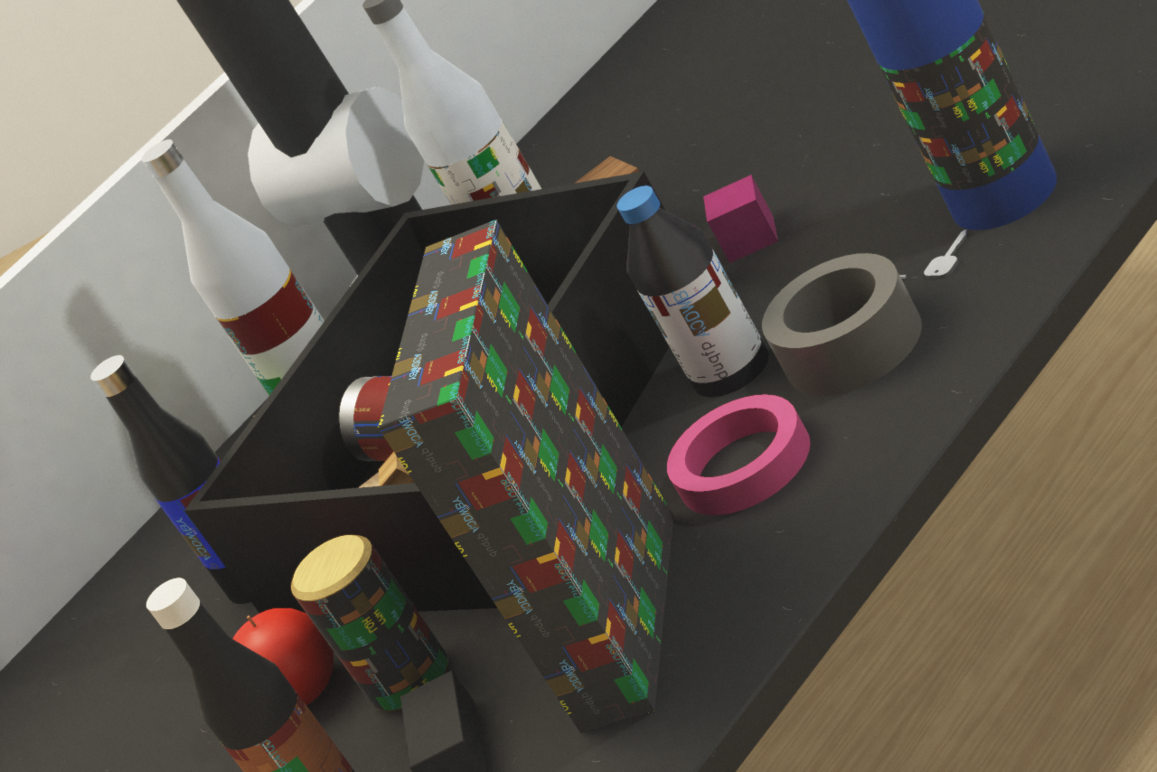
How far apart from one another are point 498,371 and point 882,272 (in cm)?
39.1

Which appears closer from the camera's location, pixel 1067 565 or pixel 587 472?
pixel 587 472

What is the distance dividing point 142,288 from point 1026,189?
0.80 m

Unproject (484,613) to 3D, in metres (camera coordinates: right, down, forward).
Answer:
(-0.070, 0.170, 1.848)

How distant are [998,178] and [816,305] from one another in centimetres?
17.0

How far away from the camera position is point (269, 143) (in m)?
2.20

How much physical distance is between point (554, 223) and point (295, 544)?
0.38m

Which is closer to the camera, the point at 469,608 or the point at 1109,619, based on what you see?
the point at 469,608

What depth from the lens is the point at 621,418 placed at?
1.96 m

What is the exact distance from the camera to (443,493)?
5.143ft

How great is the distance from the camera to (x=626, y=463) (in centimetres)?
177.3

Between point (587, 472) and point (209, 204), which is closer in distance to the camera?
point (587, 472)

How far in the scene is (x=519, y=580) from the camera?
5.263 feet

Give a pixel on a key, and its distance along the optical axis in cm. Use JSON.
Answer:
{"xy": [945, 261], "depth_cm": 192.0}

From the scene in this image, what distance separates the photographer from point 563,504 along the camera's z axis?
64.21 inches

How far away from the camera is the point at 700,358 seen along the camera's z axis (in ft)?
6.26

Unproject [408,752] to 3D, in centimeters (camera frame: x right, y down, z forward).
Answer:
(-11.7, 25.1, 169.5)

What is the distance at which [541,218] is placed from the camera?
2092mm
